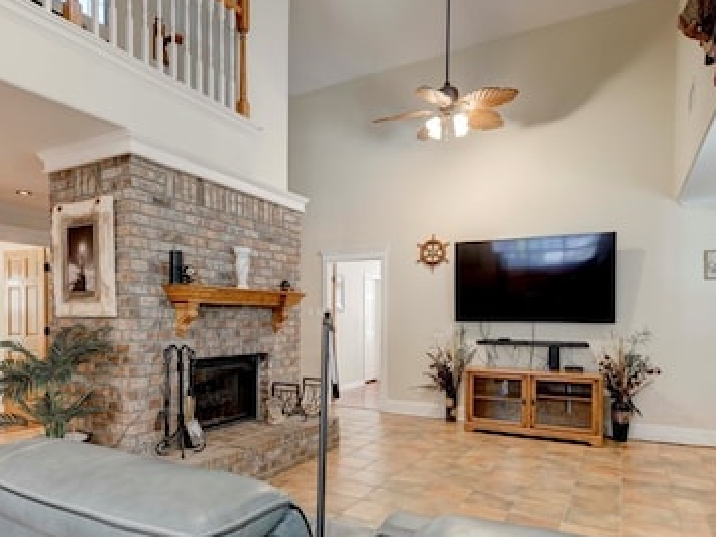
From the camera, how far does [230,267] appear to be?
4.16 metres

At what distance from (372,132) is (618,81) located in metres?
2.69

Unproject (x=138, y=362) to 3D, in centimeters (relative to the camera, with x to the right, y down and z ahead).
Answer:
(-148, 63, 323)

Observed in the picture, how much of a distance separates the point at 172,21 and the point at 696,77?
3711 millimetres

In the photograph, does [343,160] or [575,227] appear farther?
[343,160]

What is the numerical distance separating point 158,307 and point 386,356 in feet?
11.8

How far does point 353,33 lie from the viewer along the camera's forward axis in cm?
628

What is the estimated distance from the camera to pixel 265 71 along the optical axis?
4770mm

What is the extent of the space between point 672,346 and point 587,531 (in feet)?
9.78

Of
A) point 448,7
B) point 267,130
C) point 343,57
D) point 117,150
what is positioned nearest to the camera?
point 117,150

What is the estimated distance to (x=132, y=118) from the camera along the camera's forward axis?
3298mm

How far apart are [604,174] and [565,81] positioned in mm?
1088

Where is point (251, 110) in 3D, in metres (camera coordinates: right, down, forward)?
(-0.97, -1.35, 4.58)

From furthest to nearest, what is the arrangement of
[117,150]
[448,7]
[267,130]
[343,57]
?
[343,57] > [448,7] > [267,130] > [117,150]

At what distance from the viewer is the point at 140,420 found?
320 cm

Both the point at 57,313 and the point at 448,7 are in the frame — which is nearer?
the point at 57,313

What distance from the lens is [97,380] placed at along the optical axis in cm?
327

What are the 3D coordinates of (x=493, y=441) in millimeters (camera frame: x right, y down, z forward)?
(1300, 1729, 5057)

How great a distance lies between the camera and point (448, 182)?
6.38 metres

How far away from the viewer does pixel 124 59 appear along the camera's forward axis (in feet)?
10.6

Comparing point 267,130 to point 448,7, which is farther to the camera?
point 448,7

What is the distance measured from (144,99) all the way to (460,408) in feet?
15.0

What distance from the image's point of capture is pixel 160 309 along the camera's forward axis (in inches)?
135
